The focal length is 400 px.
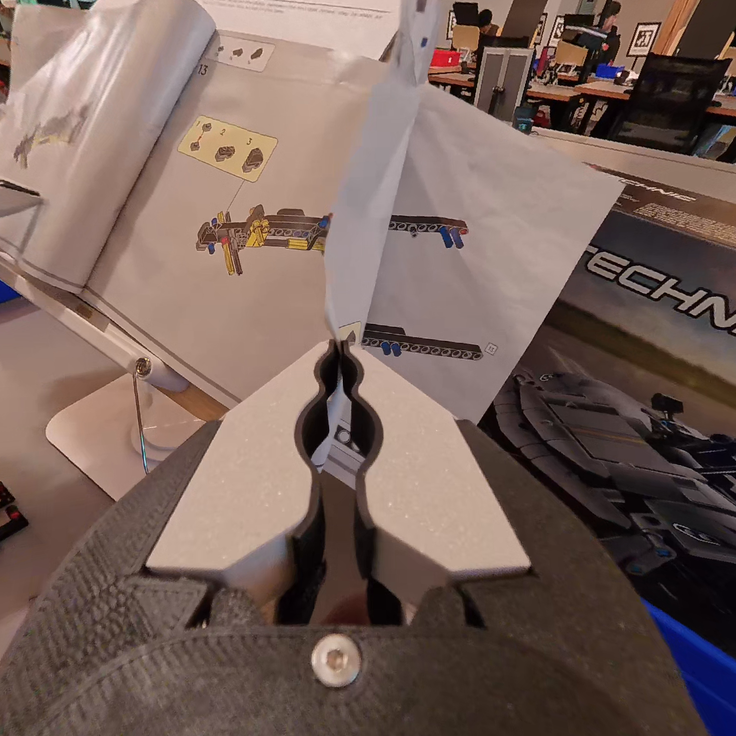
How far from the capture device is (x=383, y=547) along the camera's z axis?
0.228ft

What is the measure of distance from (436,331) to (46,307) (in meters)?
0.25

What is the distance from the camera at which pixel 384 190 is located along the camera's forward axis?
0.478 ft

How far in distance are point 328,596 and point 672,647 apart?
211mm

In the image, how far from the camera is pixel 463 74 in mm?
3765

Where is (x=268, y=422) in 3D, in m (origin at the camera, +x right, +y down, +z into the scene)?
(-0.023, 0.013, 0.092)

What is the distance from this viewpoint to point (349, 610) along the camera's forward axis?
11.64 inches

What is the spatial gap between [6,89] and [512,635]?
232.79 inches

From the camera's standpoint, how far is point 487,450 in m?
0.09

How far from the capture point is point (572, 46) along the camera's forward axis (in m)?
3.73

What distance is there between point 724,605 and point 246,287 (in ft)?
1.15

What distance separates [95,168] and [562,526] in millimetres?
307

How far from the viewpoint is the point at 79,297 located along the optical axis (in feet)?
0.84

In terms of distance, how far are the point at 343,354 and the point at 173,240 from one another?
171 millimetres

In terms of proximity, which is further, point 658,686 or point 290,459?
point 290,459

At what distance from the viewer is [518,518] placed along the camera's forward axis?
73 mm

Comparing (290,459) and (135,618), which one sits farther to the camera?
(290,459)

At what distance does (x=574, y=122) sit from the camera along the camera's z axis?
149.55 inches

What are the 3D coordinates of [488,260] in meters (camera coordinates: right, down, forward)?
(0.055, -0.049, 0.192)

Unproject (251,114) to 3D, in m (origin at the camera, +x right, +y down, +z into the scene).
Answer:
(-0.068, -0.145, 0.233)
